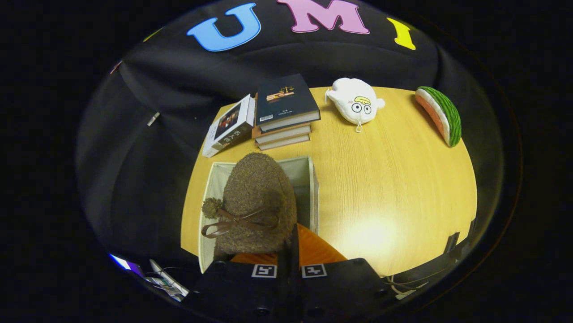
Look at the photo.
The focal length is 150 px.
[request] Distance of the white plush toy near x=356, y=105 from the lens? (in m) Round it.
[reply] Around 0.36 meters.
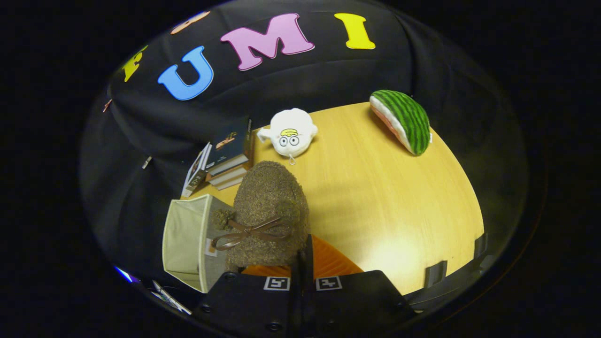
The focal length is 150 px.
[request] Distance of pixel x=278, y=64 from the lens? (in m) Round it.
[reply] Around 0.50 meters.
